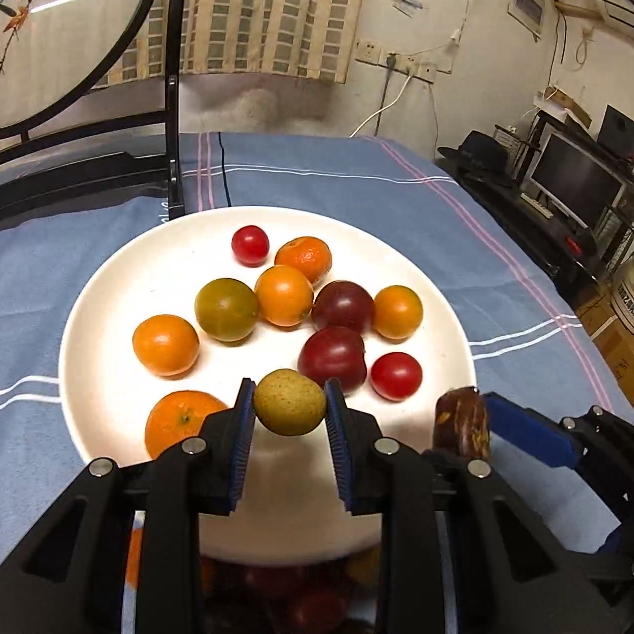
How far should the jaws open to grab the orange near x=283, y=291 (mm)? 35 millimeters
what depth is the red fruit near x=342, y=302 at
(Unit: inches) 7.1 inches
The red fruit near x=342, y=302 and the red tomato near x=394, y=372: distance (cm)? 5.1 centimeters
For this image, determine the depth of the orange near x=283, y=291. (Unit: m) 0.188 meters
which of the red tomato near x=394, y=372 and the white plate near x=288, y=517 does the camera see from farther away the red tomato
